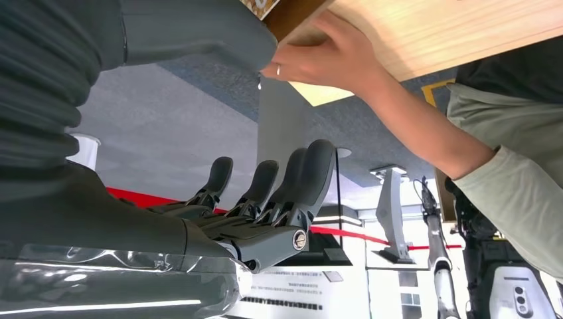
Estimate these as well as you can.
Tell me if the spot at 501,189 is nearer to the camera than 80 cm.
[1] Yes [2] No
1
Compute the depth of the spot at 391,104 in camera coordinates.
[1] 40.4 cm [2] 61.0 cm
1
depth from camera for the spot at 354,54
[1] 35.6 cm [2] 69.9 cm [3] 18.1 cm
1
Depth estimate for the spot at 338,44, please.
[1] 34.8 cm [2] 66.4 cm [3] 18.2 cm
1
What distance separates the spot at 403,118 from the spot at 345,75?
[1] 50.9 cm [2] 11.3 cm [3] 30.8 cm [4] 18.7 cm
2
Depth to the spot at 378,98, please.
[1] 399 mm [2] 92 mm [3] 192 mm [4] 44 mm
1
